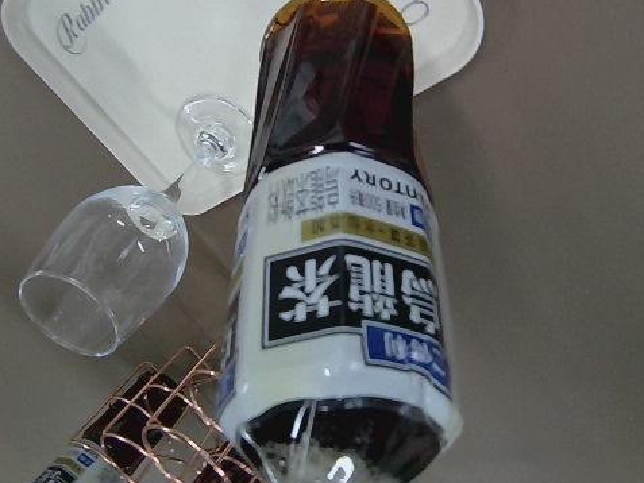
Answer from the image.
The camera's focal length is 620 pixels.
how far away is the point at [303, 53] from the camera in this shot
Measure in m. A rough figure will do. 0.22 metres
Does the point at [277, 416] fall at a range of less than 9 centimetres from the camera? no
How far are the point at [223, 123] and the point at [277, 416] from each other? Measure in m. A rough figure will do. 0.36 metres
